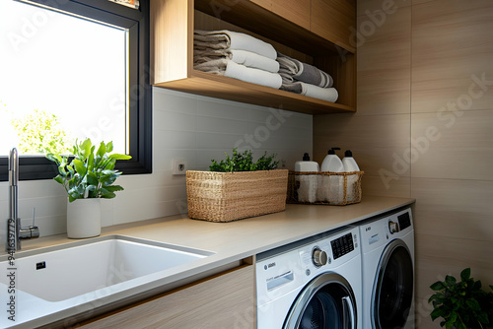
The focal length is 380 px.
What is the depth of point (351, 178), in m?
2.23
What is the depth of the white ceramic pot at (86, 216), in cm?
132.7
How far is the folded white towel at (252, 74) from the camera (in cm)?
175.6
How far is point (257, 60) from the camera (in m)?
1.78
